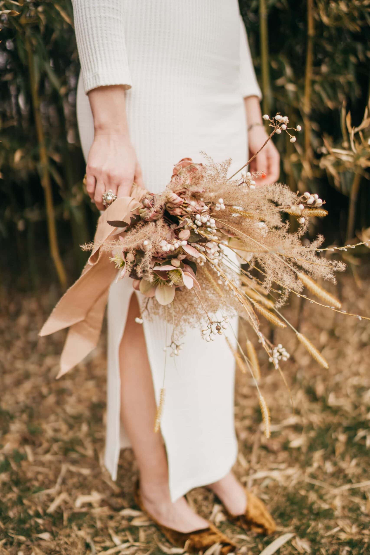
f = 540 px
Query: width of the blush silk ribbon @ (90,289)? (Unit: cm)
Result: about 5.0 cm
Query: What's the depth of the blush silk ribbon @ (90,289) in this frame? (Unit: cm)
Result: about 76.7 cm
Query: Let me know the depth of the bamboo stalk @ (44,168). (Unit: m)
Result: about 1.114 m
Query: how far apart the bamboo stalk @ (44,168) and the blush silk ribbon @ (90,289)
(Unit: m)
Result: about 0.450 m
